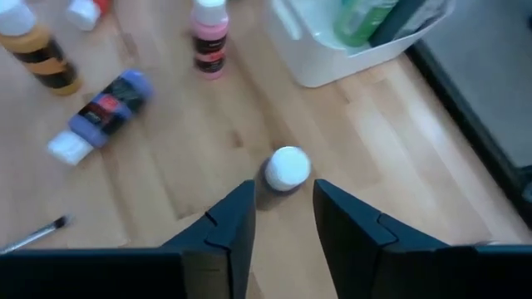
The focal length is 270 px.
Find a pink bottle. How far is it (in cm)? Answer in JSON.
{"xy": [209, 13], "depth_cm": 22.4}
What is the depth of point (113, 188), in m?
0.25
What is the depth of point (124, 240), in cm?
23.3
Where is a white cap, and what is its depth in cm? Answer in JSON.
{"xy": [287, 173], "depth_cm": 17.7}
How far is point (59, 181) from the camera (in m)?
0.24
